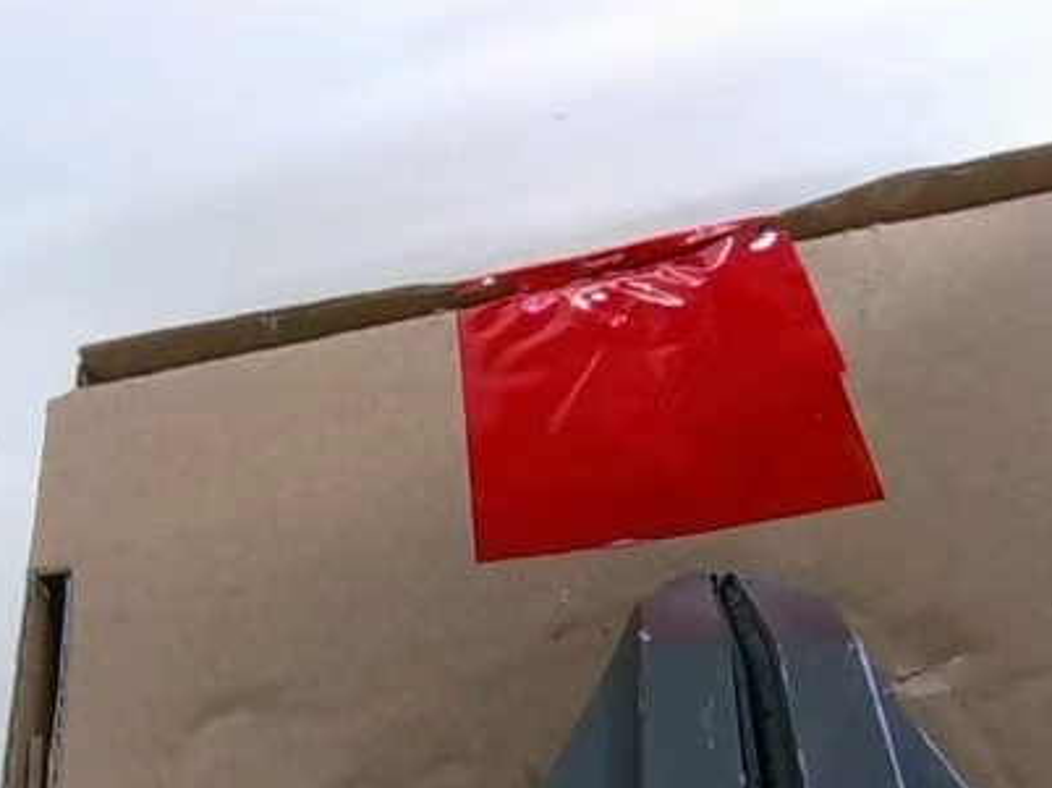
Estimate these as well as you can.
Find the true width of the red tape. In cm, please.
4.4 cm
